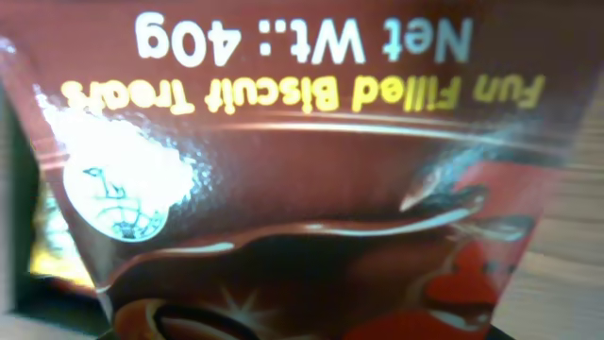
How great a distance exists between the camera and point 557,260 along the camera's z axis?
222mm

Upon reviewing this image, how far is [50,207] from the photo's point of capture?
0.24m

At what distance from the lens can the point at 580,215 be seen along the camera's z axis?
0.22 meters

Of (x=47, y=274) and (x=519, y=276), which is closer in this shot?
(x=519, y=276)

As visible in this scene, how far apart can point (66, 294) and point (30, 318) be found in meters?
0.03

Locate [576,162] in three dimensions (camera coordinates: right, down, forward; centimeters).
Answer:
(19.5, -0.4, 21.3)

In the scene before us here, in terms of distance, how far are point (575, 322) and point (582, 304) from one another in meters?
0.01

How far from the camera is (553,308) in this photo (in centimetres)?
22.6

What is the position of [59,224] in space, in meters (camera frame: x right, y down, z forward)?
(-0.190, 0.044, 0.240)

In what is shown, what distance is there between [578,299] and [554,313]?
0.02 metres

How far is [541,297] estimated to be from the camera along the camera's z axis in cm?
22.7

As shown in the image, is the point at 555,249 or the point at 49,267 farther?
the point at 49,267

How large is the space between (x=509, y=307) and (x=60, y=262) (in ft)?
1.17

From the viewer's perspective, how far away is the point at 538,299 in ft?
0.75

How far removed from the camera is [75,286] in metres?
0.26

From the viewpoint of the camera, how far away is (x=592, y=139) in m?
0.21

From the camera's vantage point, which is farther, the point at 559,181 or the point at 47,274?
the point at 47,274
